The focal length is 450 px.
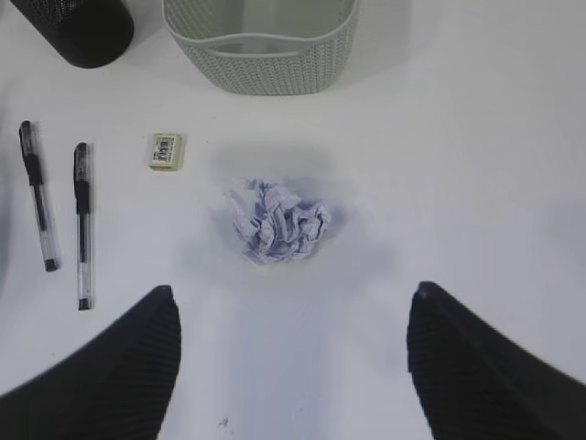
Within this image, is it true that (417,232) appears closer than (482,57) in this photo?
Yes

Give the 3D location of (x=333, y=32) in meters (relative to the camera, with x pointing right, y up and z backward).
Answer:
(0.027, 0.118, -0.314)

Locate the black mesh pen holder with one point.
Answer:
(79, 33)

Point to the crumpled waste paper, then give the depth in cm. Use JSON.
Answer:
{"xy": [278, 222], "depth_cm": 32.8}

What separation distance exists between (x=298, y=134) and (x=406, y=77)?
0.361ft

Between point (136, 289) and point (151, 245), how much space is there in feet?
0.123

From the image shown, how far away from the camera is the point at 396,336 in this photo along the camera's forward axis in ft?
1.091

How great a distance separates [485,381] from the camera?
77 millimetres

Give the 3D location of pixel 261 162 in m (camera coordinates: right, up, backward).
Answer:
(-0.029, 0.035, -0.392)

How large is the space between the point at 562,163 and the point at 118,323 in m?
0.369

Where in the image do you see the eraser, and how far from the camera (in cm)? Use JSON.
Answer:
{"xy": [164, 151], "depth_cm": 39.3}

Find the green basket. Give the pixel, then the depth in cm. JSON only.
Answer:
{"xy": [261, 56], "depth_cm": 33.5}

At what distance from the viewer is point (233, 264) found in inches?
14.38

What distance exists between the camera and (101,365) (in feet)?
0.263

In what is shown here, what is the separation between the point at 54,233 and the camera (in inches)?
15.48

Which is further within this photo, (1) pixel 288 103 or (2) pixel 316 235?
(1) pixel 288 103

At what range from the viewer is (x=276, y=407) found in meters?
0.327

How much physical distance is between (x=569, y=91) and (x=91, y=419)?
1.394 feet

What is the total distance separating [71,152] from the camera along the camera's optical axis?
1.371 feet

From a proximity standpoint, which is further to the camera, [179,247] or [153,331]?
[179,247]

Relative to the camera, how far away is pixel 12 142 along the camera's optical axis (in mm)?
429
